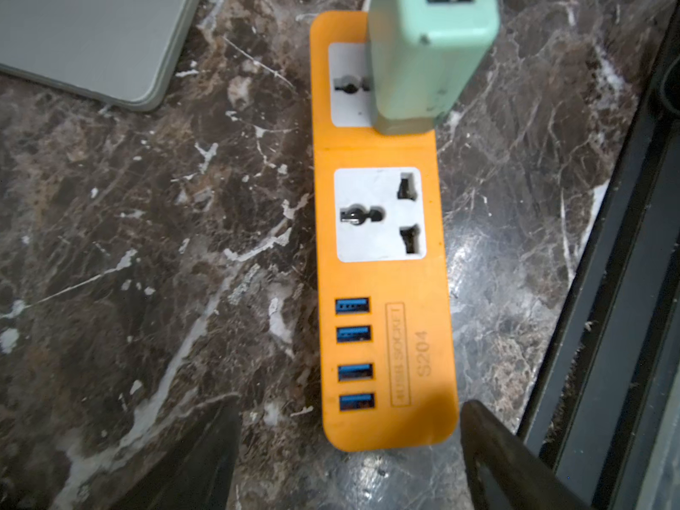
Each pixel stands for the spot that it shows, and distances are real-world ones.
Question: What distance is there between the spot at pixel column 315, row 352 and the spot at pixel column 329, row 151?
Answer: about 8.2 centimetres

Question: Estimate the distance between the camera and the spot at pixel column 562, row 374.
Answer: about 13.2 centimetres

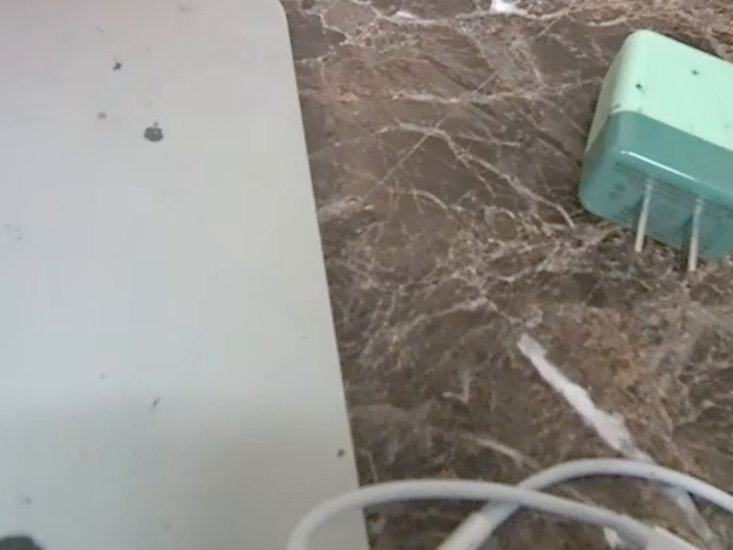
Question: What distance is there between the spot at pixel column 529, row 75 and the spot at pixel column 89, row 372?
Answer: about 13.8 centimetres

Question: Estimate the distance between the camera and the spot at pixel column 529, row 75.
Answer: about 21.5 centimetres

